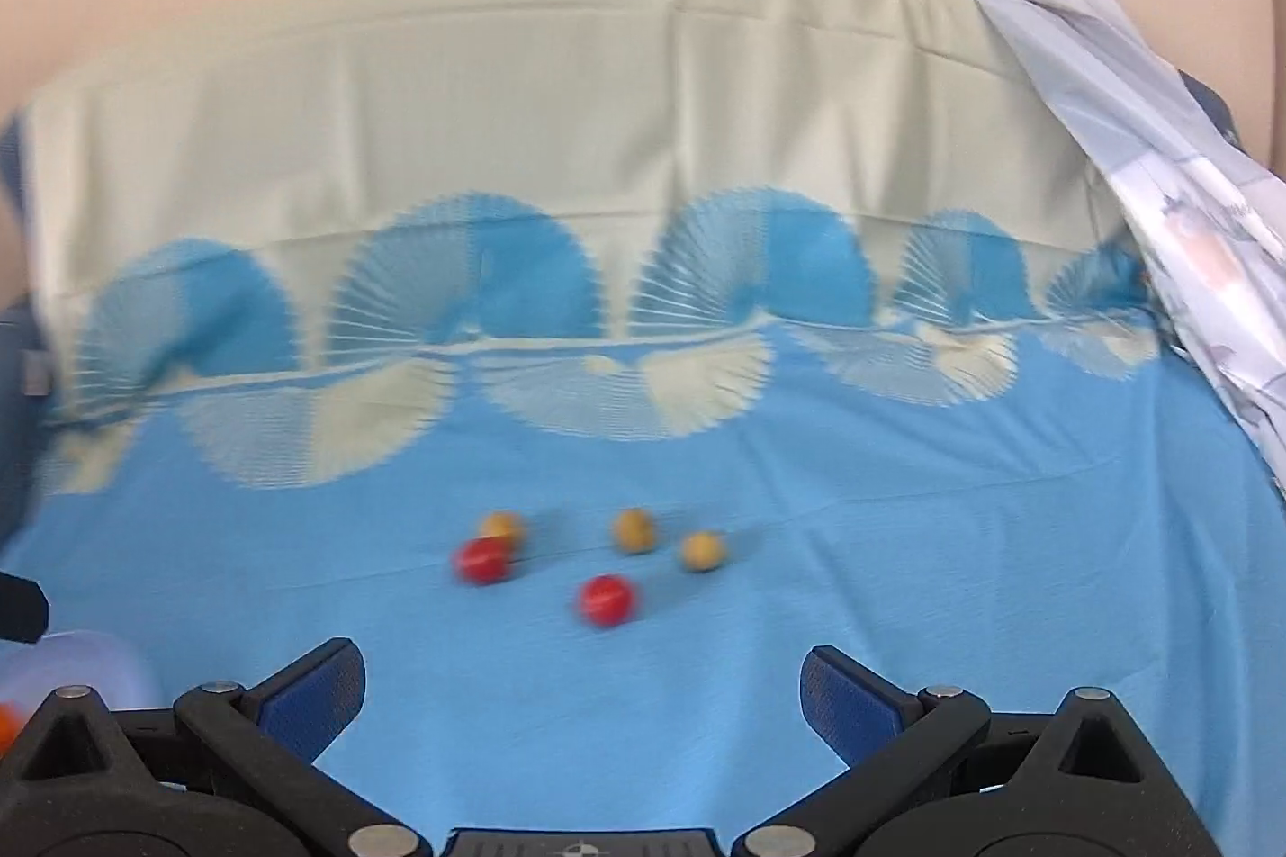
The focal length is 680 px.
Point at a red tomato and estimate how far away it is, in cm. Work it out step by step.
Pixel: (607, 599)
Edges: (579, 600), (634, 600)
Size in the image = 634 - 579 = 55 px
Actual size ≈ 3.0 cm
Depth = focal length * actual size / size in the image = 680 * 3.0 / 55 = 37.1 cm
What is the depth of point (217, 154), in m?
0.521
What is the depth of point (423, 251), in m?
0.595
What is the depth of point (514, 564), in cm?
41.9
